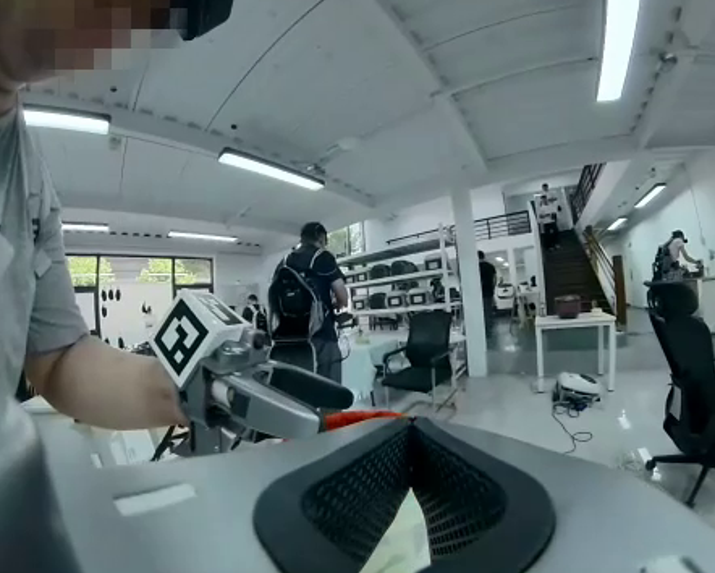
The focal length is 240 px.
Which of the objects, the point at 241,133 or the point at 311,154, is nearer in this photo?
the point at 241,133

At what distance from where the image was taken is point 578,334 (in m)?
2.984

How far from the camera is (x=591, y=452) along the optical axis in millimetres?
913

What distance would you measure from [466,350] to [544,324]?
4.114ft

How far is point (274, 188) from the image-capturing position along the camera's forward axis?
354.1 cm

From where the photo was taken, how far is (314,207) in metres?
4.402

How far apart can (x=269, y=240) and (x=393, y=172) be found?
3.613 m

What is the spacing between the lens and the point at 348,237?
5.759 meters

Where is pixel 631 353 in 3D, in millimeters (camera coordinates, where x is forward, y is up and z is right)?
(1927, -897, 3611)

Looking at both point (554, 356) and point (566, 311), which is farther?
point (554, 356)

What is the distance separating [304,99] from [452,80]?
50.21 inches

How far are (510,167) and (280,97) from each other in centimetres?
277.5

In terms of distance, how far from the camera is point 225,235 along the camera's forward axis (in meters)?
4.870

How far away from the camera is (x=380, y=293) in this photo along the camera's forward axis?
3621mm

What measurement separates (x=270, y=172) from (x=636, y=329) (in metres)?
5.932

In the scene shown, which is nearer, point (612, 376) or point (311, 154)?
point (612, 376)

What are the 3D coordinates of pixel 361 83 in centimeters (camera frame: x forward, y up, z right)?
(175.9, 169.7, -4.8)

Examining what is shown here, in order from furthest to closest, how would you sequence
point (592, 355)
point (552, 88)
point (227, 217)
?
point (227, 217) → point (592, 355) → point (552, 88)

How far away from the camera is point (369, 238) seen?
574.9 centimetres

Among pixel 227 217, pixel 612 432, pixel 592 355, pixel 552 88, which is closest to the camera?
pixel 612 432

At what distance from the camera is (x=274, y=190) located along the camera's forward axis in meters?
3.593

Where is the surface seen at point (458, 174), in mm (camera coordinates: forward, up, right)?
(3097, 1621, 1364)

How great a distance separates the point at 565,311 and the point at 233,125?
378.4 cm
